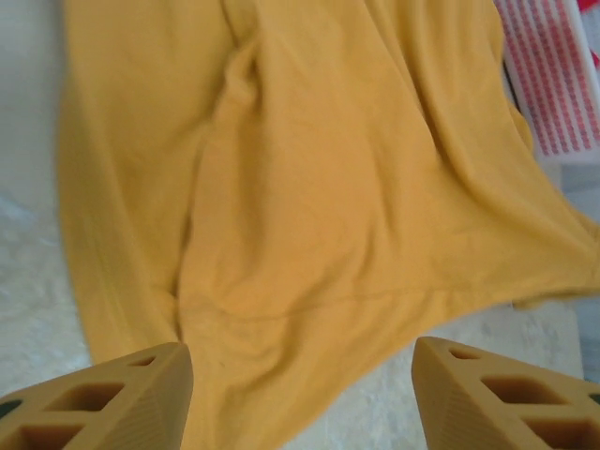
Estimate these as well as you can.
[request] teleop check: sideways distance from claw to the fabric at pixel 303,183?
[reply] Right by 0.3 cm.
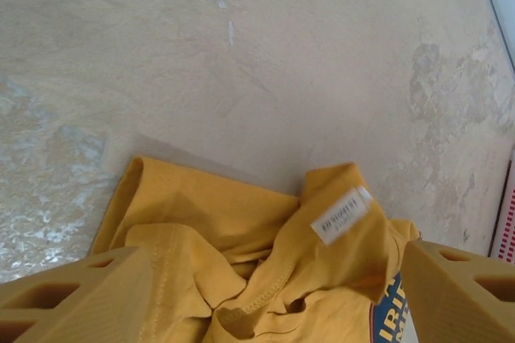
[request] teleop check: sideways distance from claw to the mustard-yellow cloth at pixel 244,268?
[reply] Left by 1.9 cm.
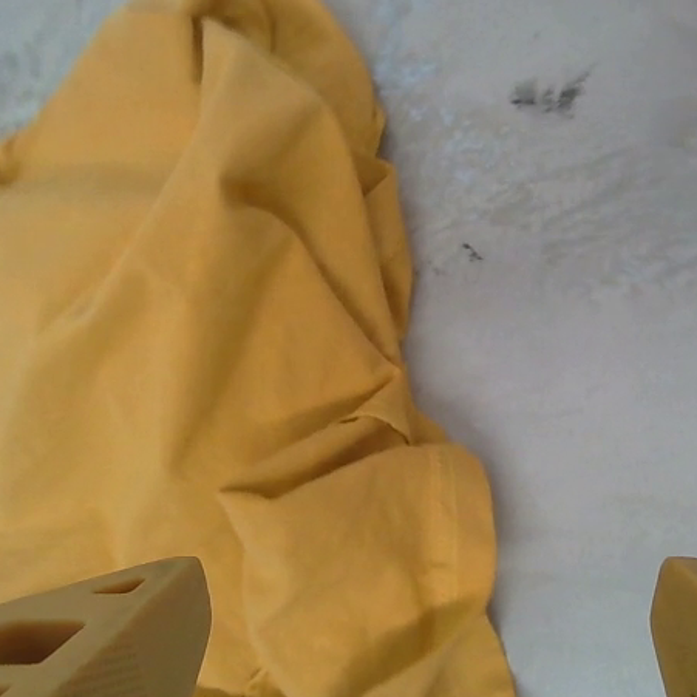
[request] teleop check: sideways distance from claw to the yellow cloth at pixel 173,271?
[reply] Left by 9.1 cm.
